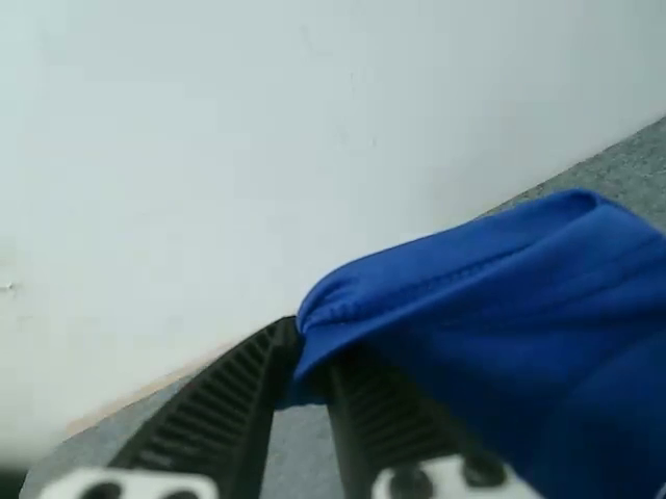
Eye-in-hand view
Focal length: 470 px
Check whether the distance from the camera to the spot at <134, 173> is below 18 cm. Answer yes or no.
no
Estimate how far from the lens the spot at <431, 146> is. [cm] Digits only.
44.2
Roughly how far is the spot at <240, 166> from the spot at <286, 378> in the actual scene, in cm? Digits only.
33.5
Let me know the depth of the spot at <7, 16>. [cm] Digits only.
33.7
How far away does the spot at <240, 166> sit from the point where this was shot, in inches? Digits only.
16.9
